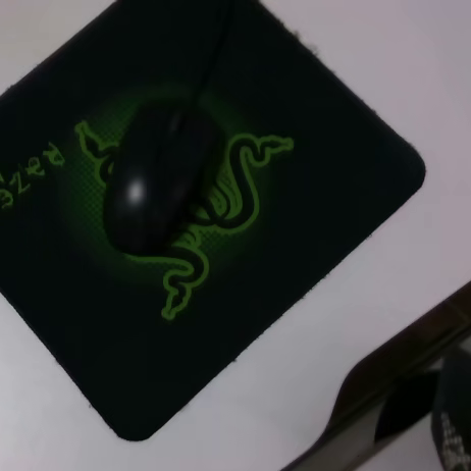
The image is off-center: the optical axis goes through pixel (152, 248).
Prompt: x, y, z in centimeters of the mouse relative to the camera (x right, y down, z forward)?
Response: (1.3, -6.8, 40.0)

